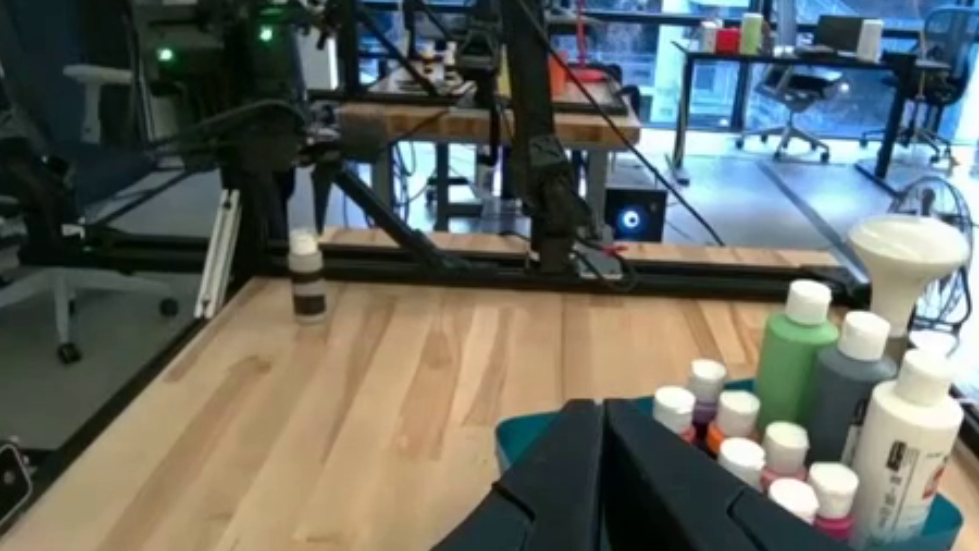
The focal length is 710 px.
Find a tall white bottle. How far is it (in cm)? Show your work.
Pixel: (910, 427)
Edge pixels: (872, 544), (935, 353)
Span in the image = sqrt((935 - 872)**2 + (544 - 353)**2) = 201 px
Real span ~ 11.6 cm
Depth = focal length * real span / span in the image = 710 * 11.6 / 201 = 41.0 cm
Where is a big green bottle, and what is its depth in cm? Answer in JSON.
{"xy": [799, 334], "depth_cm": 47.7}
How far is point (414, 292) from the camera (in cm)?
82.7
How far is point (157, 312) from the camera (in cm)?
235.6
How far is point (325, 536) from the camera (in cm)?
47.6
